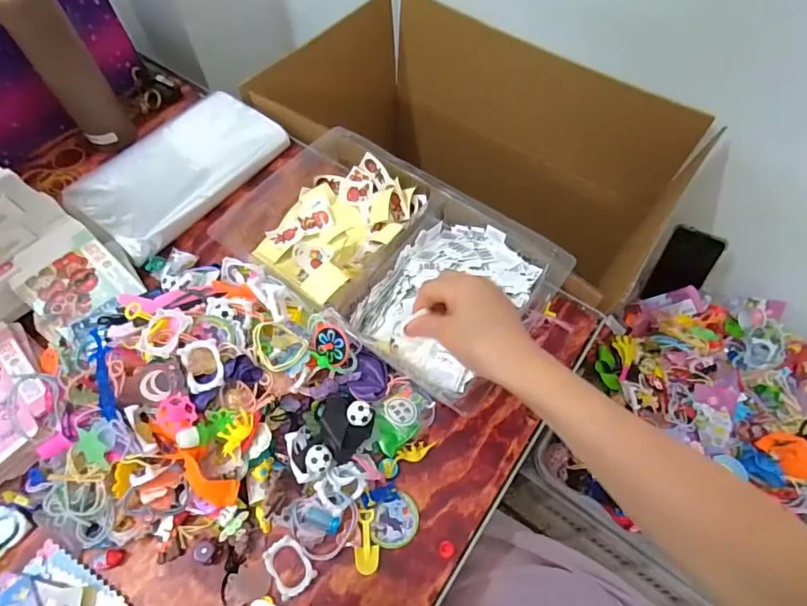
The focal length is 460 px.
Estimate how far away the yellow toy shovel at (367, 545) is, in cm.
38.5
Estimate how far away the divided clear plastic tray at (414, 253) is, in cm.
50.6
